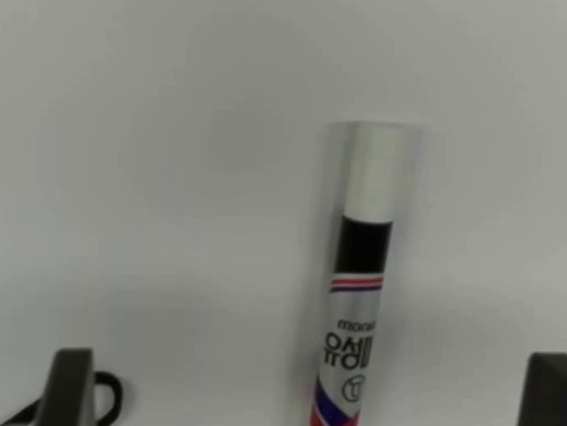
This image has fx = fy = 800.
The spot at x=538, y=425 — depth? No need to be exact. 16cm.
What's the camera's distance to the spot at x=510, y=175? No need to be exact. 26cm.
what is distance of the spot at x=285, y=256 to the camera
No need to be exact. 26cm.
distance from the spot at x=510, y=175 to the spot at x=286, y=420? No need to be exact. 11cm.
Along the viewing direction, how far away is the spot at x=286, y=420? No need to be exact. 28cm.
Estimate the true distance between the spot at x=112, y=296 and the spot at x=489, y=211. No need to be exact. 12cm.
